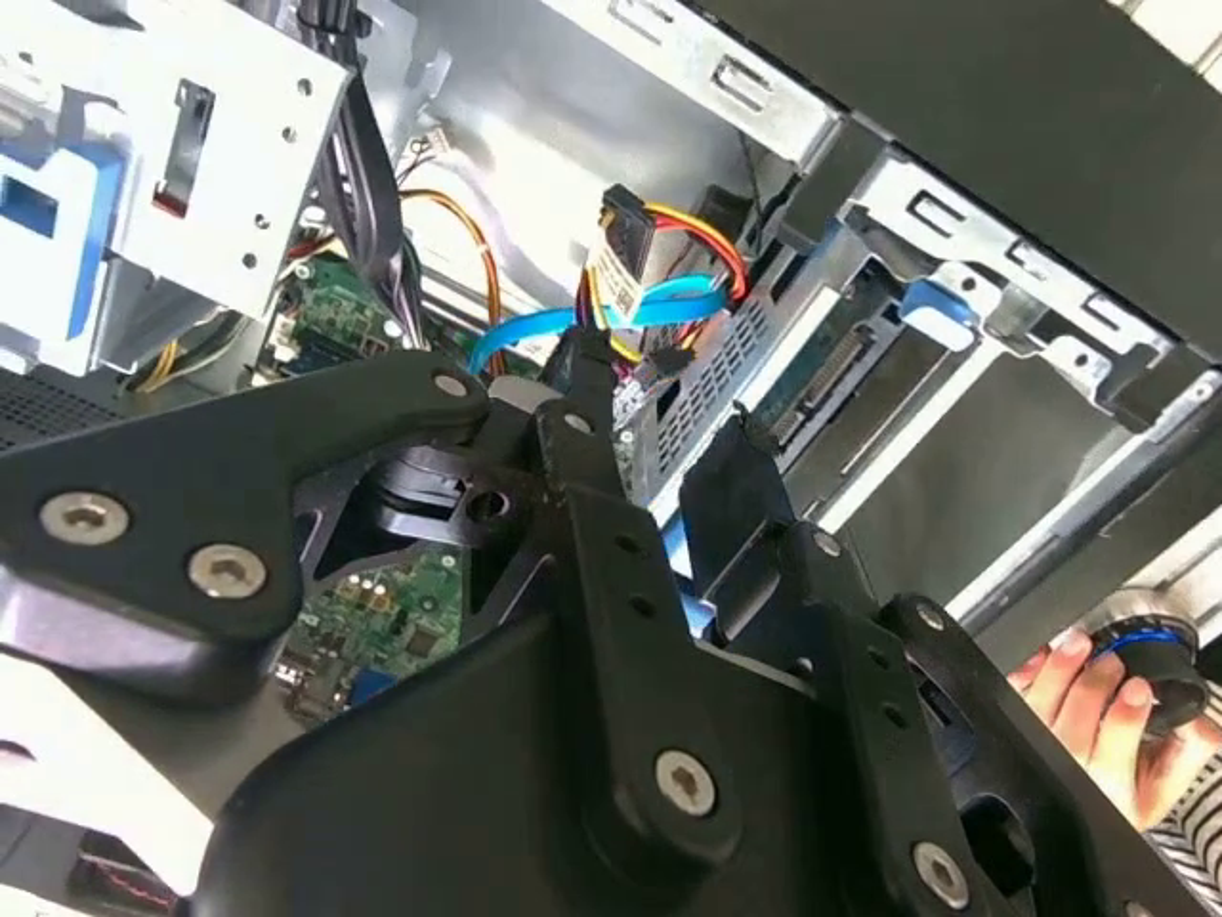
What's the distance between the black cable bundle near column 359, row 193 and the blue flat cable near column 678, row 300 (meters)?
~0.096 meters.

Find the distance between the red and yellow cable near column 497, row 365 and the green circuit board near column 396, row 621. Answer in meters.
~0.193 meters.

